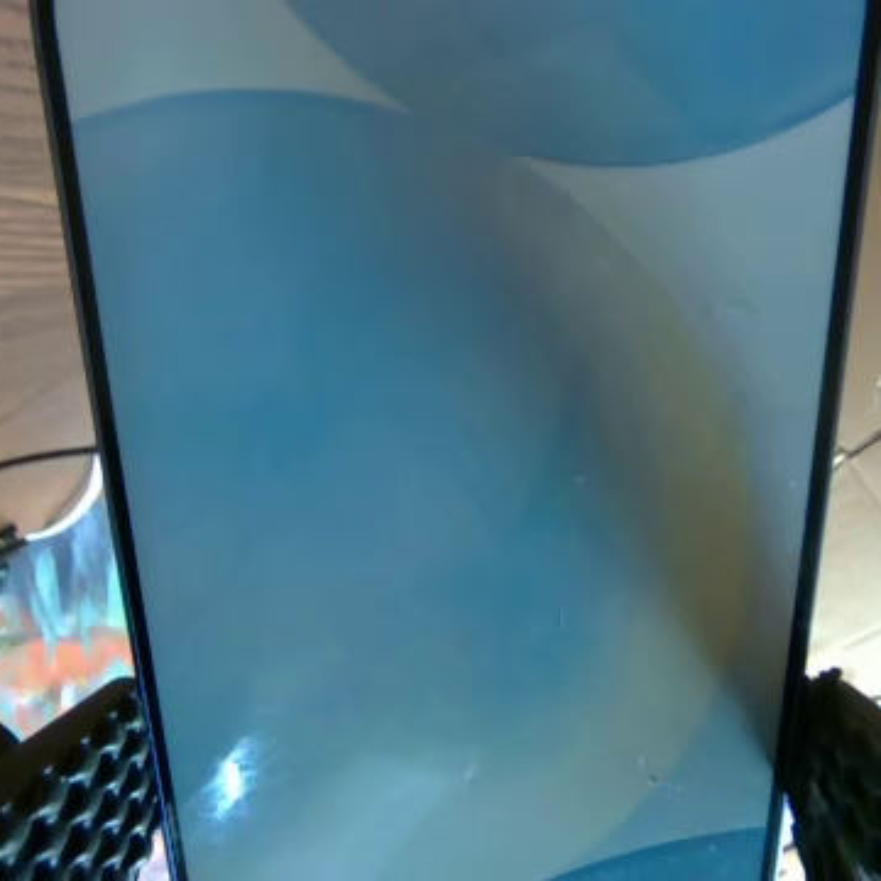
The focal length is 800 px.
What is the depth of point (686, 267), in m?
0.070
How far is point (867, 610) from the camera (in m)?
0.886
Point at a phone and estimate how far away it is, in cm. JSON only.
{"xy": [466, 221], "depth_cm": 6.9}
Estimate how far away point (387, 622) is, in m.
0.081
